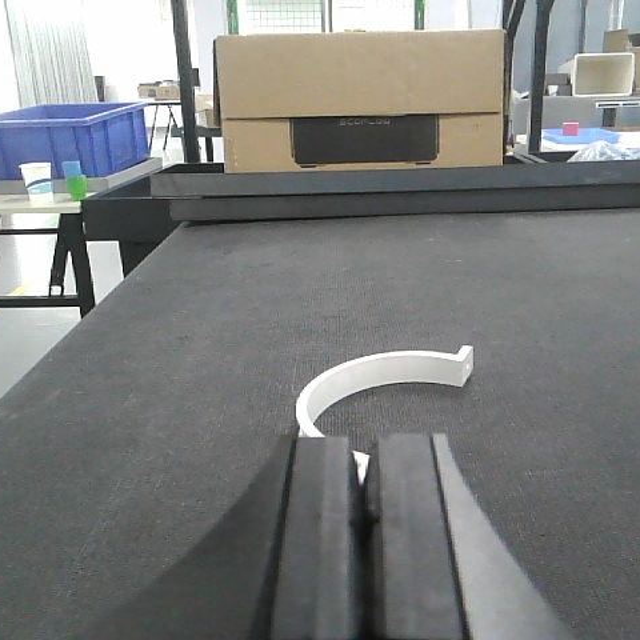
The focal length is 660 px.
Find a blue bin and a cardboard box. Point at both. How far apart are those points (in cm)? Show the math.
Blue bin: at (100, 134), depth: about 170.1 cm
Cardboard box: at (399, 99), depth: about 107.4 cm
Difference in the image plane: about 71.7 cm
Depth difference = 170.1 - 107.4 = 62.7 cm
Total distance = sqrt(difference in the image plane^2 + depth difference^2) = sqrt(71.7^2 + 62.7^2) = 95.2 cm
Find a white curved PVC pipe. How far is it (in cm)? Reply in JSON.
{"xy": [394, 367], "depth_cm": 51.3}
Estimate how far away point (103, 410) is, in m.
0.498
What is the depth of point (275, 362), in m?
0.568
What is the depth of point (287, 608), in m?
0.071
